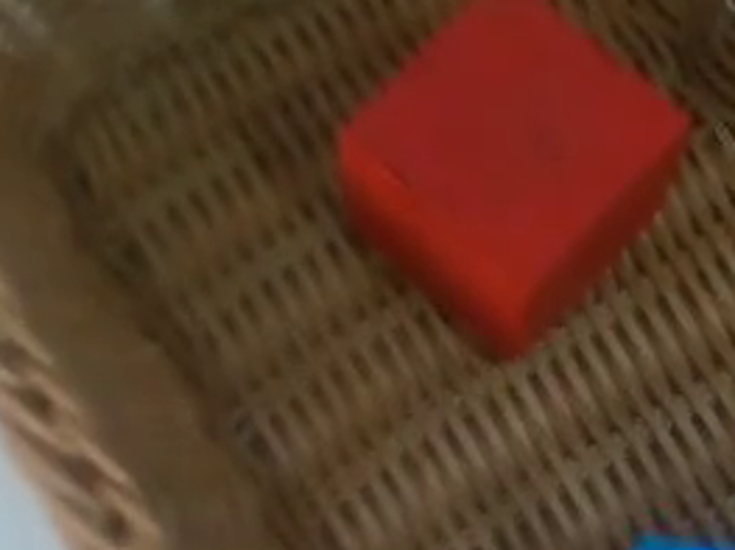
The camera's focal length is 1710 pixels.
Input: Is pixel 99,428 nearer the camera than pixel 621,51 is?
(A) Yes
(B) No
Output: A
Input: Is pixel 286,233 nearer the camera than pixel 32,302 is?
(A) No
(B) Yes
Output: A
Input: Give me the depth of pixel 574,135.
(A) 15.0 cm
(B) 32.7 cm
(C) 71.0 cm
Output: B
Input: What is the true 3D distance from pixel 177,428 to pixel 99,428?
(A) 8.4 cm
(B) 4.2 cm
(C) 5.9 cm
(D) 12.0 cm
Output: B
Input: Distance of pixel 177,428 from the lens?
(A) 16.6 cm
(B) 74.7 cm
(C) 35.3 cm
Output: C
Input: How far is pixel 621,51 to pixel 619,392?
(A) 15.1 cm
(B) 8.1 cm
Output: B
